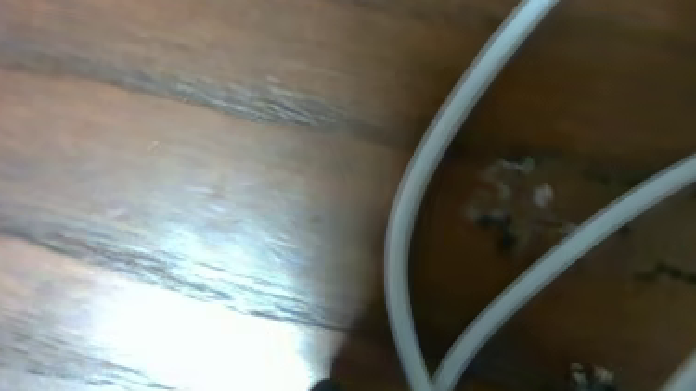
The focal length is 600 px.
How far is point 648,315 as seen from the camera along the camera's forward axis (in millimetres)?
87

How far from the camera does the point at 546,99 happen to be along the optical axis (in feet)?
0.272

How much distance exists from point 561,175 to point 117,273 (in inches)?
2.72

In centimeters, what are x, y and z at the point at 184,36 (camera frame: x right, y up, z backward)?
(-2.2, 2.2, -8.9)

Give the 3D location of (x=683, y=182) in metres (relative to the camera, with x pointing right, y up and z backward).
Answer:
(0.049, 0.002, -0.082)

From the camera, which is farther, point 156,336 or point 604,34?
point 156,336

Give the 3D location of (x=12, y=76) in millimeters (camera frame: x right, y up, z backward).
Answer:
(-47, 17, -94)

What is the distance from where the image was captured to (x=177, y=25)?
0.089 m

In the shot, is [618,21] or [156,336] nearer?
[618,21]

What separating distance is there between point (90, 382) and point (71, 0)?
0.059 metres

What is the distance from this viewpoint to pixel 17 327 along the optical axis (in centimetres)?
10.3

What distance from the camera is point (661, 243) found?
0.277ft

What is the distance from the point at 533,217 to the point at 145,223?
0.058 meters

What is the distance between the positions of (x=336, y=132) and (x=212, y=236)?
0.98 inches

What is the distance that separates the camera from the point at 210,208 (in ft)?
0.308

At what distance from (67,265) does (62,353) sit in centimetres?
1.5

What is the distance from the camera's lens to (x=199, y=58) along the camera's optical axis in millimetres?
89

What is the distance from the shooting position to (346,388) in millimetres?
97

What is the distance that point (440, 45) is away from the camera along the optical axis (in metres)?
0.084
